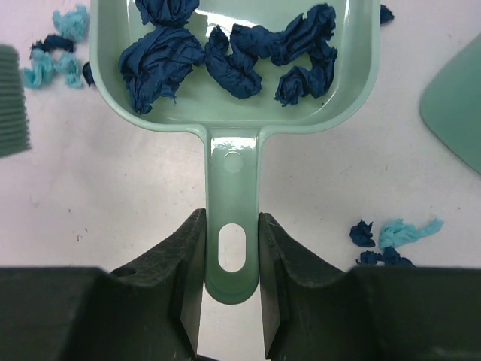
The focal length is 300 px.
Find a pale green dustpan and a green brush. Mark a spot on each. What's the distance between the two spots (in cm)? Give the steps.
Pale green dustpan: at (209, 105), depth: about 16.7 cm
Green brush: at (13, 123), depth: about 31.9 cm
Offset in the image plane: about 22.9 cm
Depth offset = 31.9 - 16.7 = 15.2 cm
Distance = sqrt(offset in the image plane^2 + depth offset^2) = sqrt(22.9^2 + 15.2^2) = 27.5 cm
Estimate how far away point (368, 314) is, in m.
0.03
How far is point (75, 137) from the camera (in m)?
0.44
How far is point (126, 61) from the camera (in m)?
0.15
